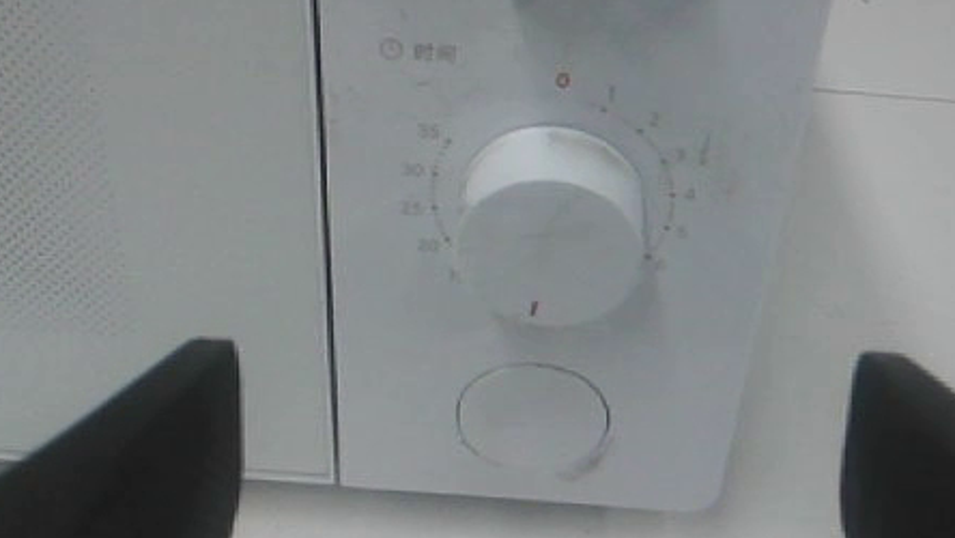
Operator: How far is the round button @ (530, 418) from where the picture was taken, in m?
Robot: 0.249
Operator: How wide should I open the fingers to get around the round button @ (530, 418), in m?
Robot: 0.035
